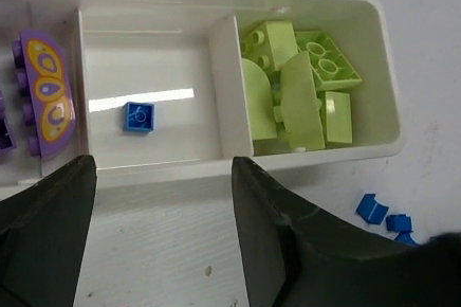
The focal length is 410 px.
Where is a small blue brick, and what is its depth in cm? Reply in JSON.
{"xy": [139, 114], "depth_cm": 24.0}
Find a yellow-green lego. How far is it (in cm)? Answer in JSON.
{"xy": [334, 72], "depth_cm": 25.3}
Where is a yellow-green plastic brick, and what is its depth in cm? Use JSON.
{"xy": [269, 46], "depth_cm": 24.6}
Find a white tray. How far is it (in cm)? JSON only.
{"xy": [144, 39], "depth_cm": 25.0}
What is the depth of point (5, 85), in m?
0.223
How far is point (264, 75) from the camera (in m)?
0.240
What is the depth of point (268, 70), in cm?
24.8
